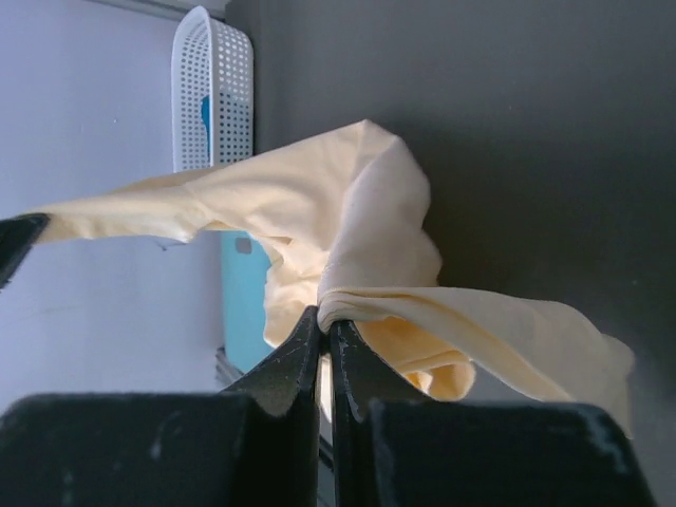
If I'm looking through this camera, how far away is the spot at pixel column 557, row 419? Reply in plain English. It's 33 mm away.
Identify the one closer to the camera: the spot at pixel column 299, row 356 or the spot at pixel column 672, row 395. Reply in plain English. That's the spot at pixel column 299, row 356.
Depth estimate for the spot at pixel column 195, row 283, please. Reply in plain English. Estimated at 946 mm.
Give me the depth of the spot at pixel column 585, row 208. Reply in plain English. 289 mm from the camera.
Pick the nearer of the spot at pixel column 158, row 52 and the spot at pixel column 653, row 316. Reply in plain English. The spot at pixel column 653, row 316, it seems.
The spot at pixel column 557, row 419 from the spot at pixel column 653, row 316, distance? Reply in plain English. 294 mm or so.
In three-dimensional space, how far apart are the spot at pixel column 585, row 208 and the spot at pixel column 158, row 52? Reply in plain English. About 828 mm apart.
